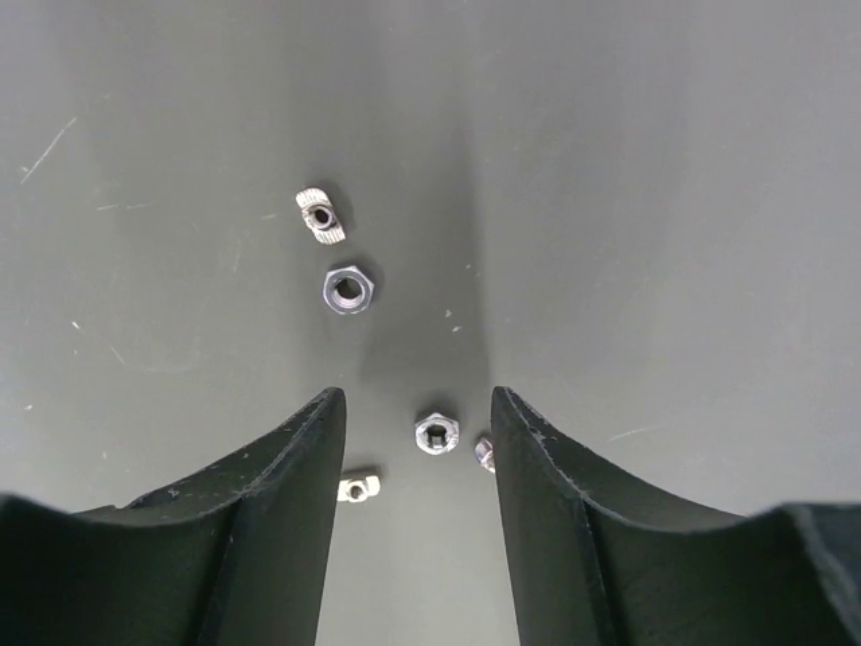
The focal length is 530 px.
The small silver nut at <437, 431> lies roughly 0.02m from the fingertips.
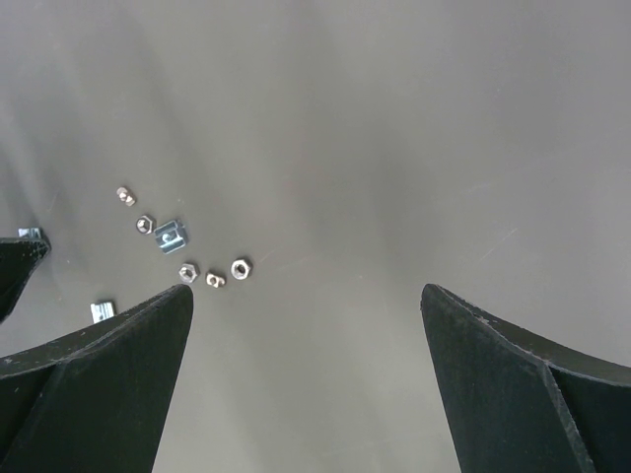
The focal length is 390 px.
The small nut at <189, 271> lies roughly 0.16m from the fingertips.
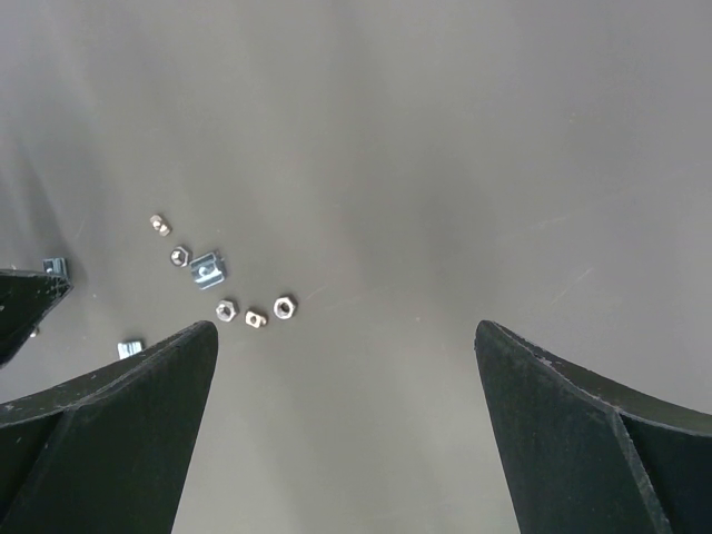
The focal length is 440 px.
The small nut at <285, 305> lies roughly 0.13m from the fingertips.
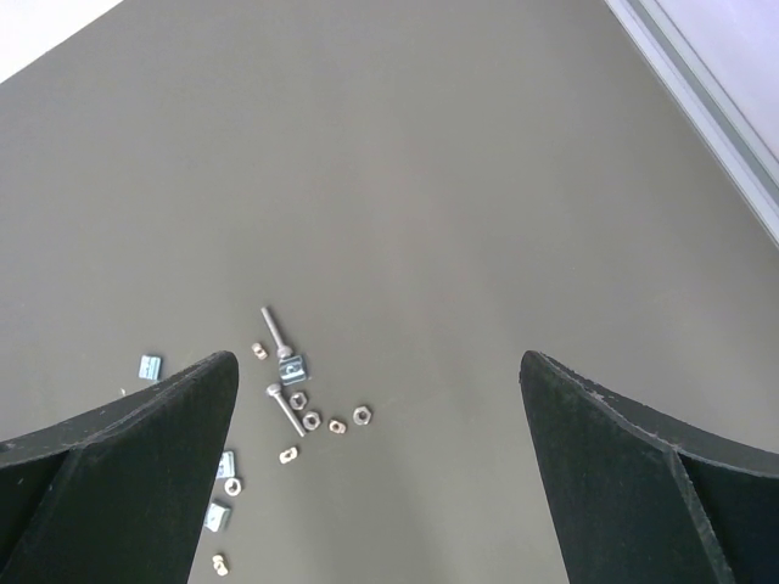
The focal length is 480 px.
The screw at <274, 389> lies roughly 0.26m from the fingertips.
